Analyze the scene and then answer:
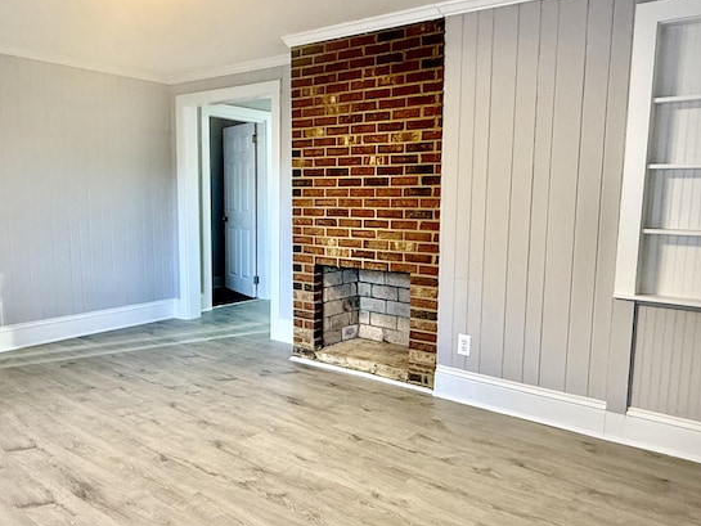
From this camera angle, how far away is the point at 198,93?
4.99 meters

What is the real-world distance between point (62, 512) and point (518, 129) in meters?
2.82

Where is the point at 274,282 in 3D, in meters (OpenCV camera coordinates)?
(-0.63, 0.16, 4.53)

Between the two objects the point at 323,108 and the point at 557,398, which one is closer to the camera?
the point at 557,398

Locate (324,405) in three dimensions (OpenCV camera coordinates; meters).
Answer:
(-0.15, 0.84, 3.23)

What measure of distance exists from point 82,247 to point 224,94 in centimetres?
180

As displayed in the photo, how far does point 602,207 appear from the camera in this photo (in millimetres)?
2833

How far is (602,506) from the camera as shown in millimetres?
2240

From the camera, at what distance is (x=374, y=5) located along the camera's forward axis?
320 cm

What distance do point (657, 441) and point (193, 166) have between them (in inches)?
170

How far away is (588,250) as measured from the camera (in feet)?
9.46

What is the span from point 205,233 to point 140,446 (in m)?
3.24

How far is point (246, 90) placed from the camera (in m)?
4.63

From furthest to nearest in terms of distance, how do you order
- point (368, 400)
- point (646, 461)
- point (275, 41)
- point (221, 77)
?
point (221, 77) > point (275, 41) > point (368, 400) > point (646, 461)

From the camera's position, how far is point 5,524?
197 centimetres

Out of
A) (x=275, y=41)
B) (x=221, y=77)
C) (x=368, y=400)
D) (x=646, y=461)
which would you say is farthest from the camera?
(x=221, y=77)

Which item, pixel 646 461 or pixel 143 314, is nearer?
pixel 646 461

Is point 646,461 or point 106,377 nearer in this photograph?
point 646,461

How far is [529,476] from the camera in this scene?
2462 millimetres

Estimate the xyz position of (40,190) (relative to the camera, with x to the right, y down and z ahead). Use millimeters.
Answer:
(-2486, -577, 4324)

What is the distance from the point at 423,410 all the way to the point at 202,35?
287 cm

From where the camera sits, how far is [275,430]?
2.87 metres

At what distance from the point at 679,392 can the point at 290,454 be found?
74.8 inches
